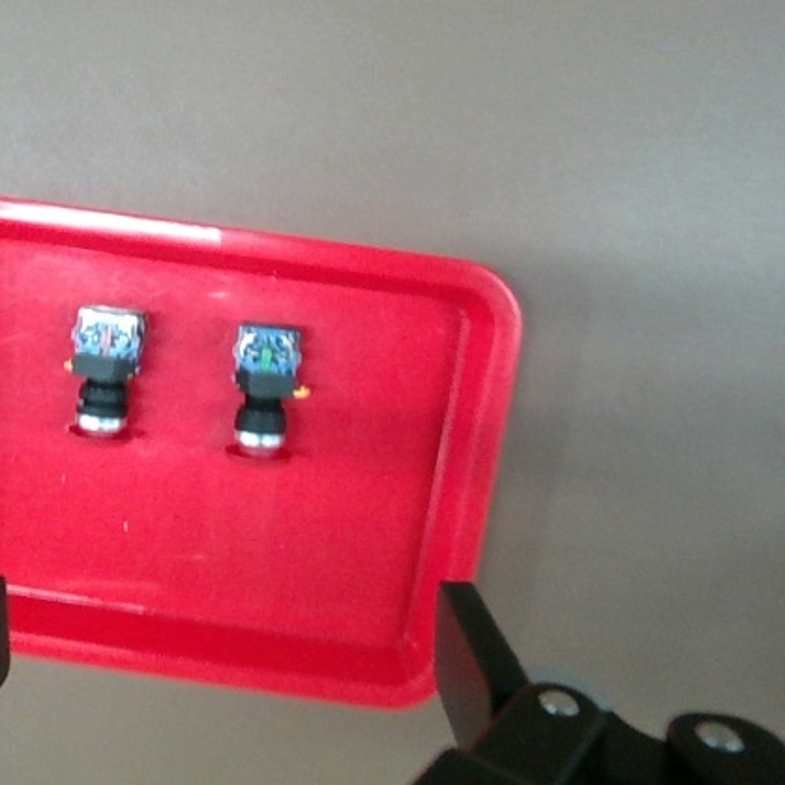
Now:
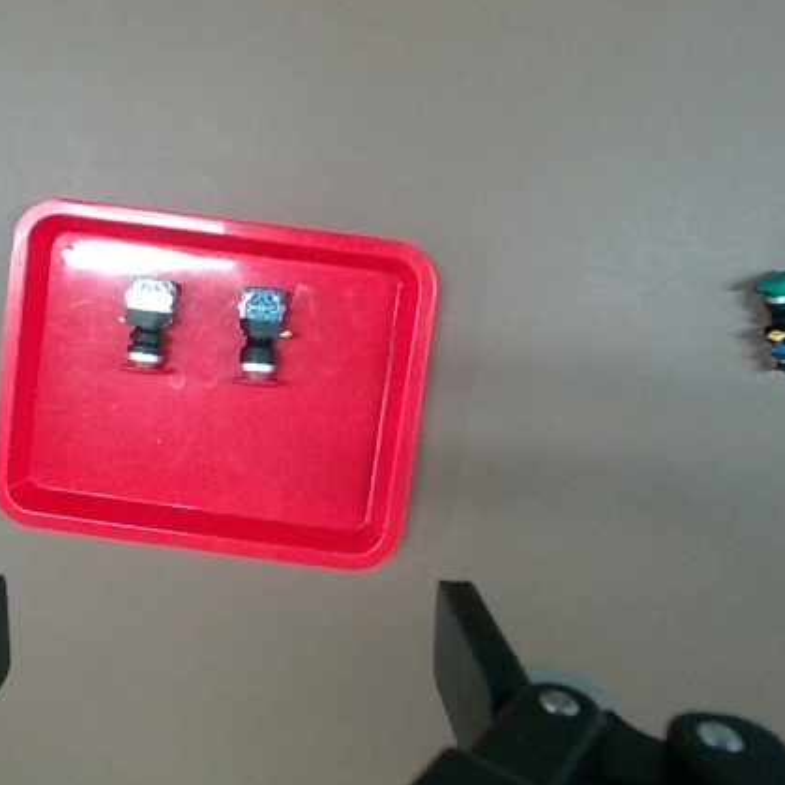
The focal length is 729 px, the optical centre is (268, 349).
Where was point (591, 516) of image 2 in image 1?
[716, 637]
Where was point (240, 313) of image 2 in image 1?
[237, 361]
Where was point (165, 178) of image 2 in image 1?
[131, 161]
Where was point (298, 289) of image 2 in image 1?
[320, 323]
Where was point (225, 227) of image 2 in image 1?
[217, 237]
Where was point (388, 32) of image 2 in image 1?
out of view
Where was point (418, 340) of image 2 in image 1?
[492, 403]
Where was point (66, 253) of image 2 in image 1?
out of view
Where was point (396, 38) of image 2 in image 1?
out of view
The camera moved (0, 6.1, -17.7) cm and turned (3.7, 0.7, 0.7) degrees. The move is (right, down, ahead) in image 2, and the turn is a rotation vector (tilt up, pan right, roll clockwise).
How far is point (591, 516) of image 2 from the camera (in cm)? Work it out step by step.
Same point in image 1: (716, 637)
Lens distortion: small
Without the rotation = (716, 637) rotated by (-3.7, -0.7, -0.7) degrees = (720, 685)
Parallax in y = 685 - 516 = 169 px
Pixels from centre = 685 - 349 = 336 px
Depth = (focal length · move down - pixels from centre · move ahead) / parallax = (729 · 6.1 - 336 · (-17.7)) / 169 = (4446.9 - (-5947.2)) / 169 = 10394.1 / 169 = 61.5 cm
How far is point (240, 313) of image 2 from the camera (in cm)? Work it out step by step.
Same point in image 1: (237, 361)
Lens distortion: small
Without the rotation = (237, 361) rotated by (-3.7, -0.7, -0.7) degrees = (228, 409)
Parallax in y = 409 - 313 = 96 px
Pixels from centre = 409 - 349 = 60 px
Depth = (focal length · move down - pixels from centre · move ahead) / parallax = (729 · 6.1 - 60 · (-17.7)) / 96 = (4446.9 - (-1062)) / 96 = 5508.9 / 96 = 57.4 cm
